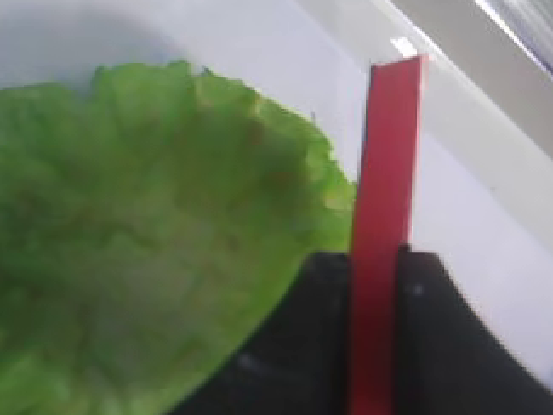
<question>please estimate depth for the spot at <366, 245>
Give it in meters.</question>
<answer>0.117 meters</answer>
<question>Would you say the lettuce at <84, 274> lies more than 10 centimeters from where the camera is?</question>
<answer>Yes</answer>
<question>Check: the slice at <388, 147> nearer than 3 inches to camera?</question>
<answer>No</answer>
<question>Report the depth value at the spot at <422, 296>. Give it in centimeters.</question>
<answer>10.2 centimeters</answer>
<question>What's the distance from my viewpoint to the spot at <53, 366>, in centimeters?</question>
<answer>19.3 centimeters</answer>
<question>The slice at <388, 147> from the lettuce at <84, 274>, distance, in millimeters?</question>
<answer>94 millimeters</answer>
